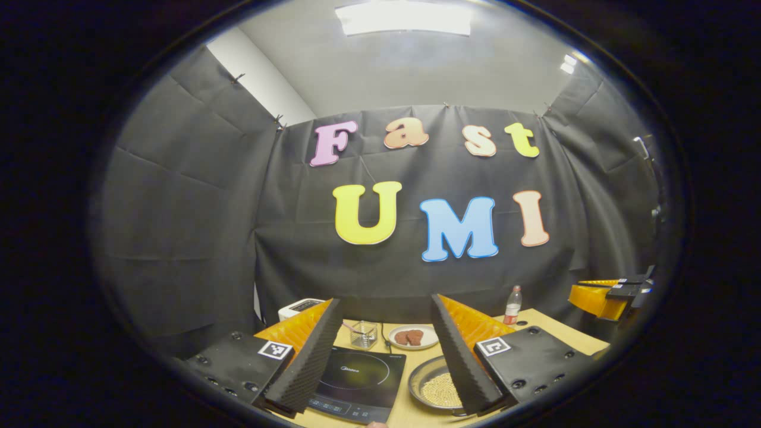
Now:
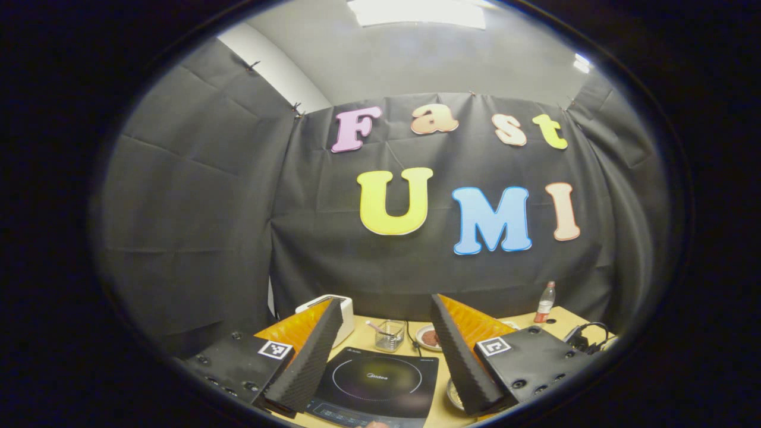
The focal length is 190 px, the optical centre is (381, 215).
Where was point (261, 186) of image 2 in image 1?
[245, 199]
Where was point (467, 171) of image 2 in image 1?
[435, 183]
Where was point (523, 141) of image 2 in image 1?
[492, 152]
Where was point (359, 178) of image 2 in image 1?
[334, 192]
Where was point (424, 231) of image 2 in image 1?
[394, 240]
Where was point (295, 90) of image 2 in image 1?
[280, 101]
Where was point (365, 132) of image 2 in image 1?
[341, 146]
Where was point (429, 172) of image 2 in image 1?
[398, 186]
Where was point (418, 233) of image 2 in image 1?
[389, 243]
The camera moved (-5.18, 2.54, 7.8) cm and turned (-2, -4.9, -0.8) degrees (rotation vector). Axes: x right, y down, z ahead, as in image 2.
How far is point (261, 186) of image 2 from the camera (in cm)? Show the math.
Match in image 1: (245, 199)
Lens distortion: too large to triangulate
Depth ≈ 89.4 cm
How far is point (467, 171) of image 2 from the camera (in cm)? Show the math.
Match in image 1: (435, 183)
Lens distortion: too large to triangulate
Depth ≈ 80.7 cm
